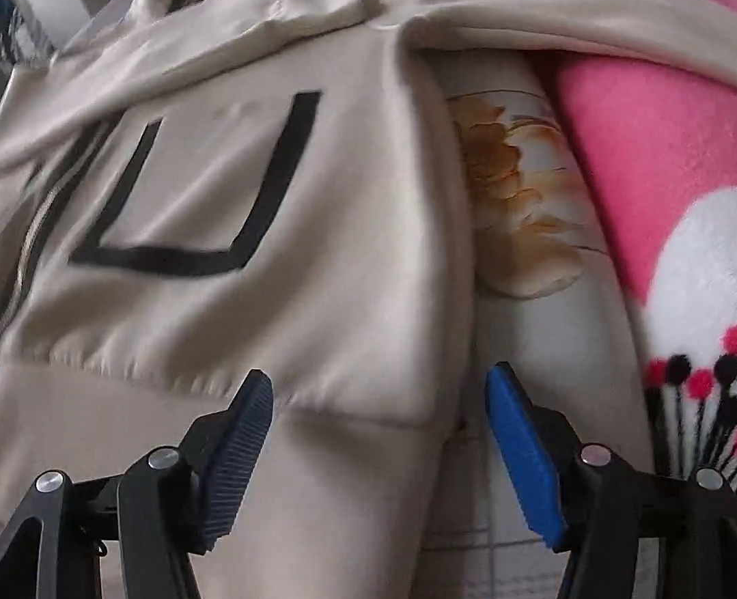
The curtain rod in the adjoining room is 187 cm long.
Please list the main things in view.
Beige garment, flower-printed fabric, pink patterned fabric, gripper fingers
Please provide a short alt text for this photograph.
A beige garment with black trim lies on patterned fabric in front of a two-fingered gripper.
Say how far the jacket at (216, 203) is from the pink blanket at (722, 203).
Around 22.4 cm
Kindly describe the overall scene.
A beige long-sleeved garment with a black pocket outline is spread over pale fabric bearing a brown flower print. Bright pink fabric with white, black and red designs lies to the right. Two black gripper fingers with blue pads extend into the lower part of the view.
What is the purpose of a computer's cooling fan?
A cooling fan moves air through the computer to carry heat away from its components.
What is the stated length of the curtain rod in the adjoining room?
187 cm
